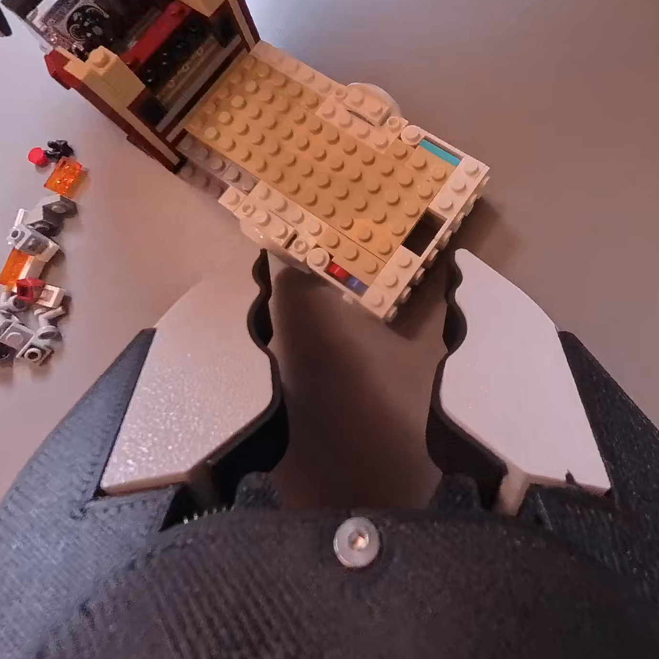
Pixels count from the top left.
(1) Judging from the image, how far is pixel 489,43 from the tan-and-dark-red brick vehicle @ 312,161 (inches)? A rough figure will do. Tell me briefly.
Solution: About 4 inches.
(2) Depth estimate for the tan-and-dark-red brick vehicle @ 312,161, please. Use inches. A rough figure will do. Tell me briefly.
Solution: Looks like 5 inches.
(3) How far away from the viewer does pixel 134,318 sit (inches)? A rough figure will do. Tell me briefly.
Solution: Pixel 134,318 sits about 6 inches away.
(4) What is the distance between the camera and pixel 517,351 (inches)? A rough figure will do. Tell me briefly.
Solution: Around 3 inches.
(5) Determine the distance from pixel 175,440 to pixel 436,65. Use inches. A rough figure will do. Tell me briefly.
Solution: Close to 7 inches.
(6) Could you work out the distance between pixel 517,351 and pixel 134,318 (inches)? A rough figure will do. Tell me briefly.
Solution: Just about 6 inches.
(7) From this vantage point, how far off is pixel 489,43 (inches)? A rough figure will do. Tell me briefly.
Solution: Estimated at 6 inches.
